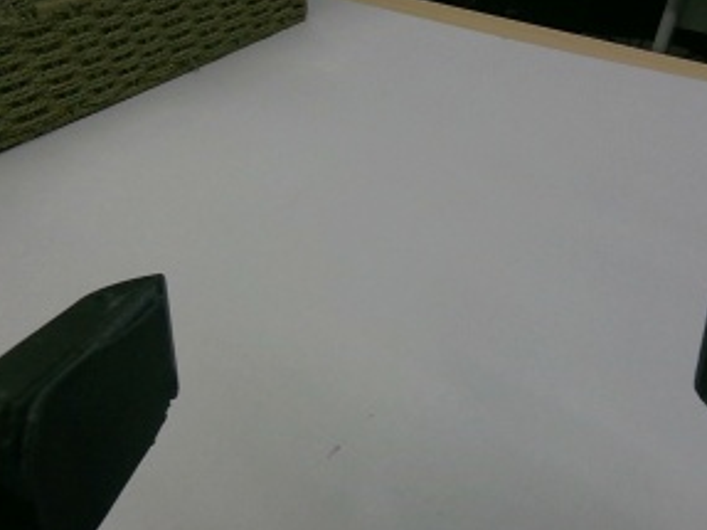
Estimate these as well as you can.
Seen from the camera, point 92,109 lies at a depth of 384 millimeters.
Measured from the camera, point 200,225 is 291 millimeters away.
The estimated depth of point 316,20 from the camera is 500 millimeters.
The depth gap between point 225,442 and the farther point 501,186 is 101 millimeters.
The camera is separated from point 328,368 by 221 millimeters.
